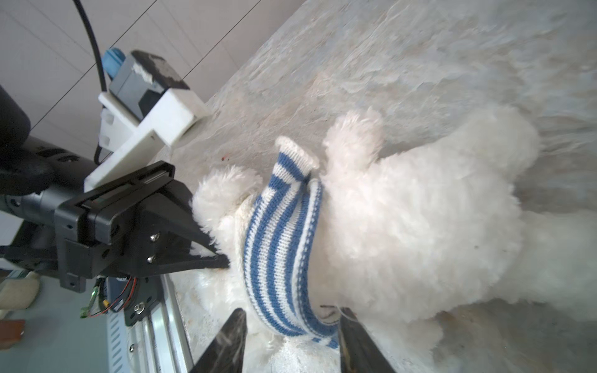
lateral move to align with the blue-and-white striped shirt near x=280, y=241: left 3 mm
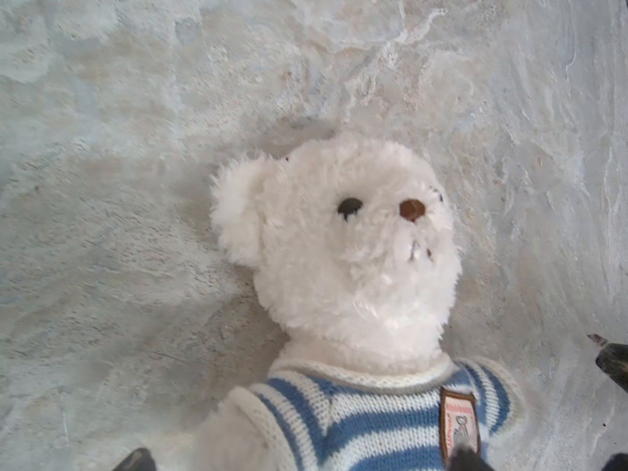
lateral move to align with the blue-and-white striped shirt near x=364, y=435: right 29 mm
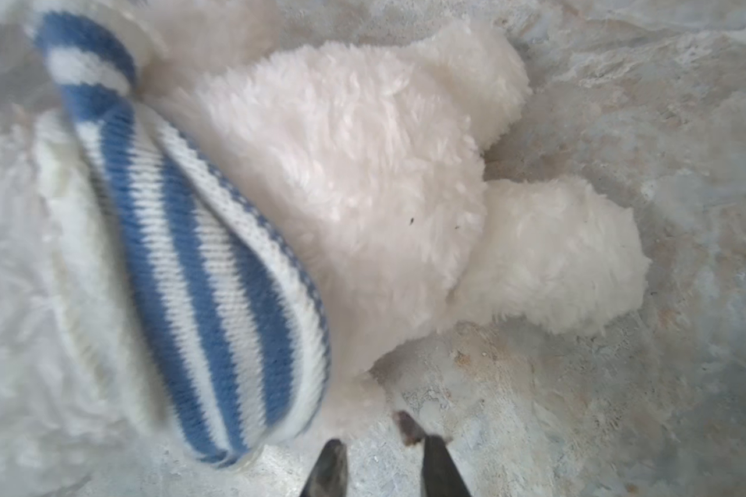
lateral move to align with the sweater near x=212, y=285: left 39 mm
